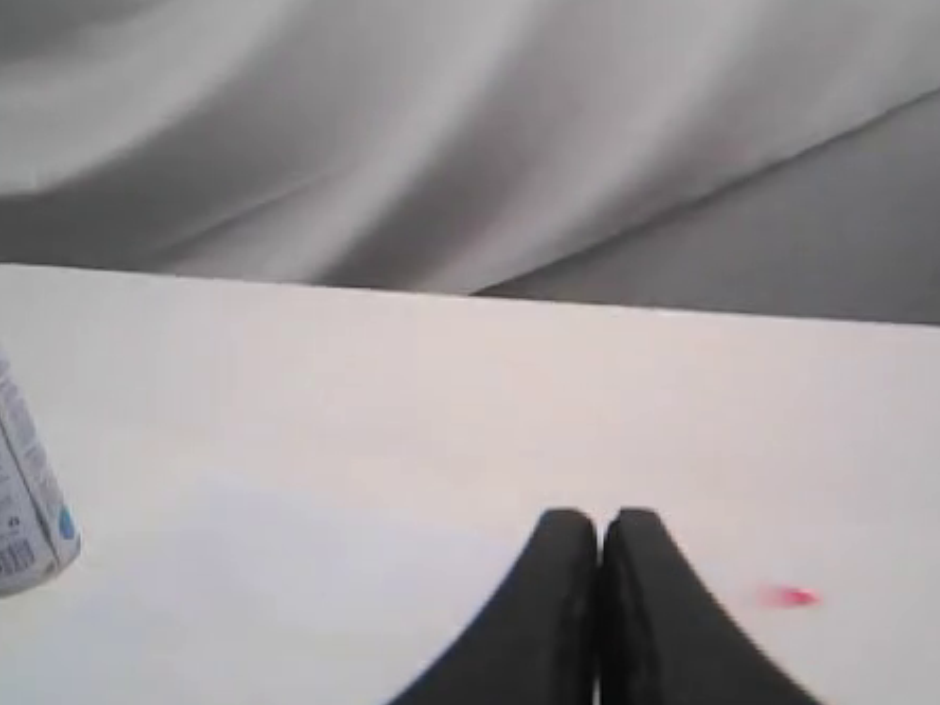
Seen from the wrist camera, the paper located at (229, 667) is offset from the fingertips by 0.162 metres left.
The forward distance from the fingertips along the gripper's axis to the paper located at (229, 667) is 0.304 metres.
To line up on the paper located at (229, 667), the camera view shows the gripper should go down.
